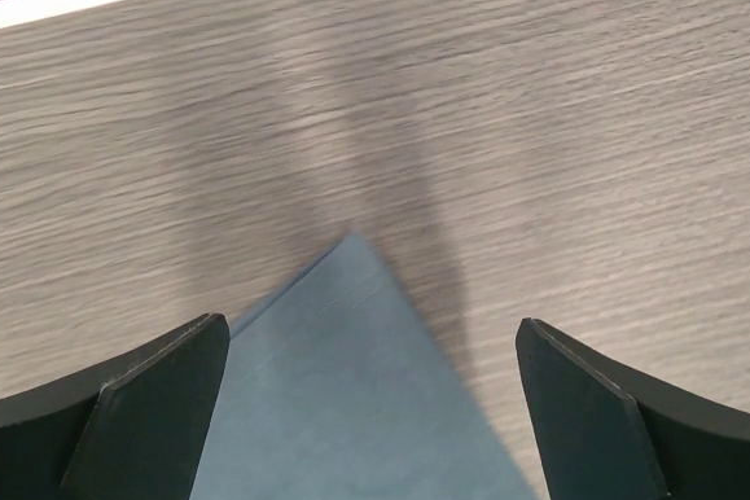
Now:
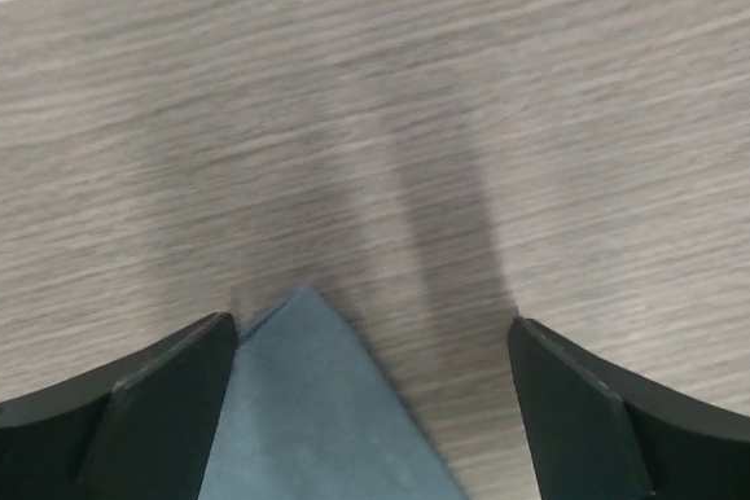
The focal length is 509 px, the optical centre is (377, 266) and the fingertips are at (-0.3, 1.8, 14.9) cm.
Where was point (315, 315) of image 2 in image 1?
[357, 259]
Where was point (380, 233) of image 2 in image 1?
[410, 192]
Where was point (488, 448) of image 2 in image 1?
[495, 370]
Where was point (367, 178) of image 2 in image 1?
[400, 148]
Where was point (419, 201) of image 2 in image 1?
[440, 167]
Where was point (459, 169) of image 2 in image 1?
[473, 142]
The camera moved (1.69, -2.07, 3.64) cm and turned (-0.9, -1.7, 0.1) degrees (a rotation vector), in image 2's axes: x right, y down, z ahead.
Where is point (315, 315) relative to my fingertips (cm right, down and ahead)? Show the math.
In image 1: (357, 259)
Lens distortion: small
With the camera's turn undone = (357, 259) rotated by (0.9, 1.7, -0.1) degrees = (372, 251)
Disparity in y = 251 - 315 = -64 px
Pixels from centre = 251 - 266 = -15 px
Depth = (focal length * move down - pixels from centre * move ahead) / disparity = (509 * (-2.07) - (-15) * 3.64) / (-64) = (-1053.63 - (-54.6)) / (-64) = -999.03 / (-64) = 15.6 cm
Right of the camera = (x - centre x) * depth / focal length = (315 - 377) * 15.6 / 509 = -1.9 cm
Down from the camera = (y - centre y) * depth / focal length = (315 - 266) * 15.6 / 509 = 1.5 cm
From the fingertips = (right, down, depth) - fingertips = (-1.9, 1.5, 15.6) - (-0.3, 1.8, 14.9) = (-1.6, -0.3, 0.7) cm
If I closed now, would that point be between the fingertips? maybe
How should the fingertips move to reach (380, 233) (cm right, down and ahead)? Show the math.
In image 1: (410, 192)
Lens distortion: small
With the camera's turn undone = (410, 192) rotated by (0.9, 1.7, -0.1) degrees = (425, 184)
Disparity in y = 184 - 233 = -49 px
Pixels from centre = 184 - 266 = -82 px
Depth = (focal length * move down - pixels from centre * move ahead) / disparity = (509 * (-2.07) - (-82) * 3.64) / (-49) = (-1053.63 - (-298.48)) / (-49) = -755.15 / (-49) = 15.4 cm
Right of the camera = (x - centre x) * depth / focal length = (380 - 377) * 15.4 / 509 = 0.1 cm
Down from the camera = (y - centre y) * depth / focal length = (233 - 266) * 15.4 / 509 = -1.0 cm
From the fingertips = (right, down, depth) - fingertips = (0.1, -1.0, 15.4) - (-0.3, 1.8, 14.9) = (0.4, -2.8, 0.5) cm
If I closed now, would that point be between the fingertips? no
